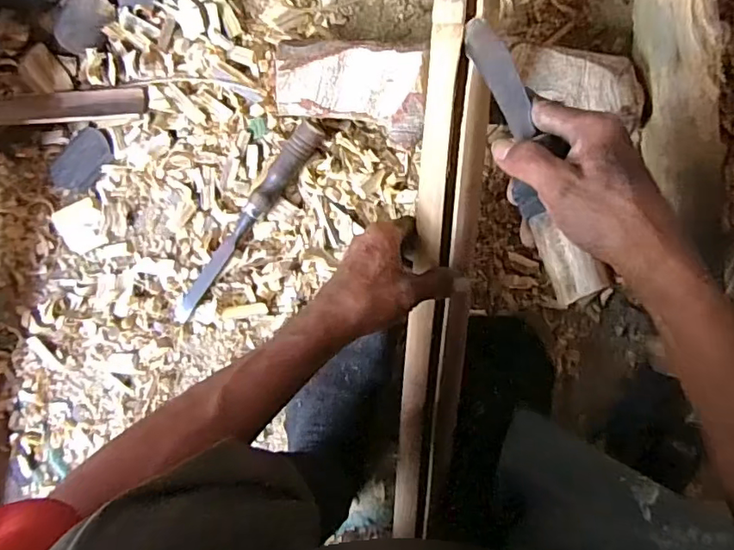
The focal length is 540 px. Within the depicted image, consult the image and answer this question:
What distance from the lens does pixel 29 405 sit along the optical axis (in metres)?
0.596

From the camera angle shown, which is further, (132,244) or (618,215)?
(132,244)

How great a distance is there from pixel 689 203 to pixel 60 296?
2.038ft

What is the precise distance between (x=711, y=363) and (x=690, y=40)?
0.288m

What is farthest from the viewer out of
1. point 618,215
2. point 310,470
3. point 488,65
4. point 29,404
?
point 29,404

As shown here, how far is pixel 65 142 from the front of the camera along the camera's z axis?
1.774 feet

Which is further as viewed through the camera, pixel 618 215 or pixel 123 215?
pixel 123 215

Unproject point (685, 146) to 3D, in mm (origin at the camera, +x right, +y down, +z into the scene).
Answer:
(276, -112, 471)

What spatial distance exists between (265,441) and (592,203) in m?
0.426

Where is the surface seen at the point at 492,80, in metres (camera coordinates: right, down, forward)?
(0.097, -0.151, 0.414)

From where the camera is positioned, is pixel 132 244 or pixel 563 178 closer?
pixel 563 178

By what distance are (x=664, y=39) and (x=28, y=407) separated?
72.9 cm

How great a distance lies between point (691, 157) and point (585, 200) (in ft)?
0.694

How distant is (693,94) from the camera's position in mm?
463

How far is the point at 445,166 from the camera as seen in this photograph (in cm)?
46.5

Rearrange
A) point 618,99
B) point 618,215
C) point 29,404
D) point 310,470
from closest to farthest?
point 618,215, point 618,99, point 310,470, point 29,404

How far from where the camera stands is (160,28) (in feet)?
1.706

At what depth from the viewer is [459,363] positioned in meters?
0.514

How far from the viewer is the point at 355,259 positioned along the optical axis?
454 millimetres

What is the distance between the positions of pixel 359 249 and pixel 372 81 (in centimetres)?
15.8

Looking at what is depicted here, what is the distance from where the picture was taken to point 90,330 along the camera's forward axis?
580 mm

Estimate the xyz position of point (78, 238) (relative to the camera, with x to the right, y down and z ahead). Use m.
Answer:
(-0.303, -0.039, 0.565)

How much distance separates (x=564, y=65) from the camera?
0.477 m
